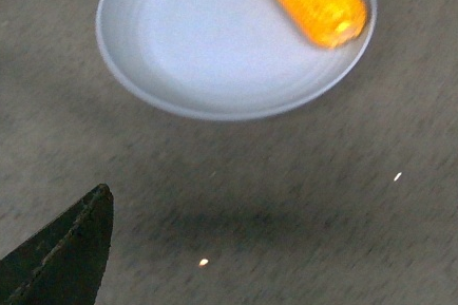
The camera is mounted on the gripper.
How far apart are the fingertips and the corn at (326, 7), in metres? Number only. 0.233
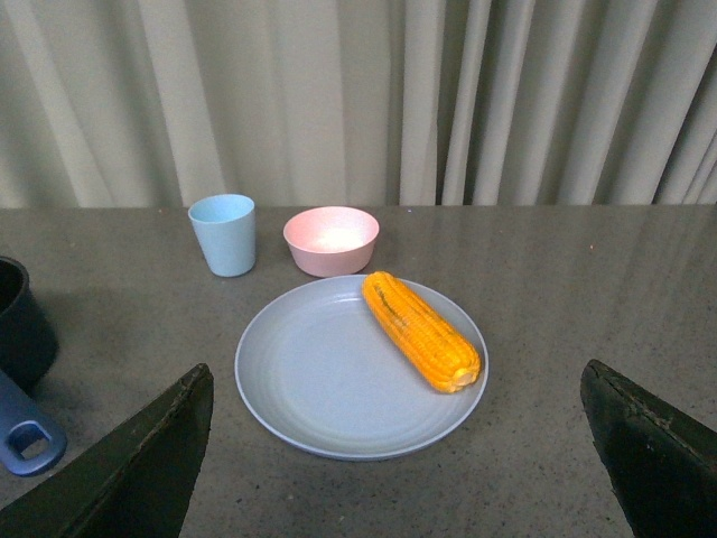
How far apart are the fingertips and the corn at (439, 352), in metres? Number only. 0.285
